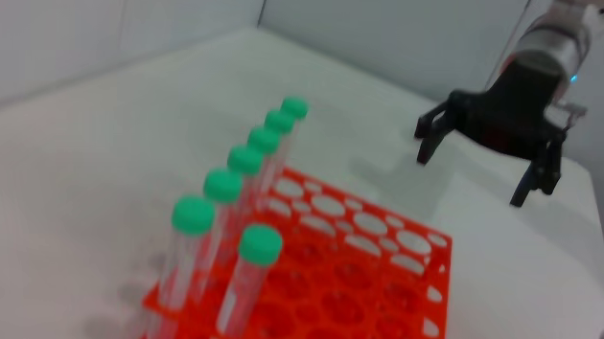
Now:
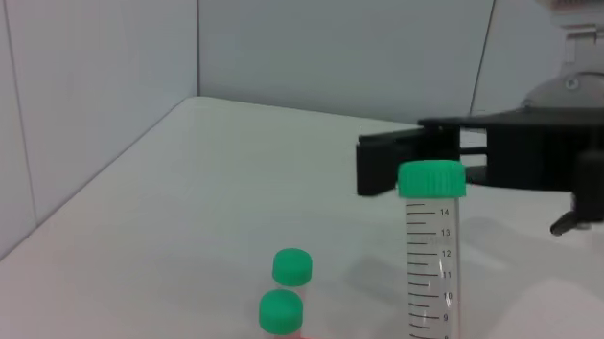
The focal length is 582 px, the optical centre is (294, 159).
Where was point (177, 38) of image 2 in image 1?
out of view
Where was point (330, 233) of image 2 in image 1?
[329, 140]
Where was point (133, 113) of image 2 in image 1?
[205, 14]
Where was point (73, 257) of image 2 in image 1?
[137, 91]
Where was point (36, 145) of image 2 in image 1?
[134, 3]
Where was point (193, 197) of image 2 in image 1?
[233, 86]
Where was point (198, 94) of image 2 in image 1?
[258, 24]
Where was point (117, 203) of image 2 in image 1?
[176, 71]
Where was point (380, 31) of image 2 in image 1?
[421, 11]
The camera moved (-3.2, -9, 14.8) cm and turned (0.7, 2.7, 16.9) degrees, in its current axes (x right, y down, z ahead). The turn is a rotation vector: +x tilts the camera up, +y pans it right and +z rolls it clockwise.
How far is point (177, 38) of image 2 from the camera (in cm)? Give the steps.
Same point in image 1: out of view, so can't triangulate
Depth ≈ 75.7 cm
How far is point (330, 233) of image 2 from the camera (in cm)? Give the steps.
Same point in image 1: (329, 140)
Lens distortion: small
Corrected for the turn = (329, 140) rotated by (-0.7, -2.7, -16.9) degrees = (296, 142)
Parallax in y = 142 - 233 = -91 px
Pixels from centre = 142 - 159 = -17 px
Depth = (focal length × move down - pixels from centre × move ahead) / parallax = (582 × (-9) - (-17) × 14.8) / (-91) = (-5238 - (-251.6)) / (-91) = -4986.4 / (-91) = 54.8 cm
